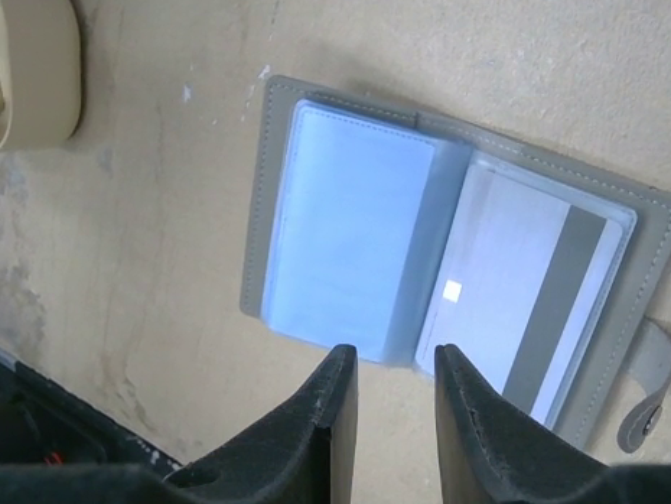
Seen from the camera, pixel (91, 273) lies further off than pixel (487, 16) by about 19.8 cm.
Seen from the camera, pixel (264, 334) lies further off than pixel (263, 296) by about 5.6 cm.
Seen from the camera, pixel (374, 412) lies further off than pixel (576, 188) by about 8.6 cm.
The vector from pixel (576, 188) to pixel (634, 262) has a length of 3.0 cm.
Pixel (634, 262) has a depth from the camera of 19.0 cm.
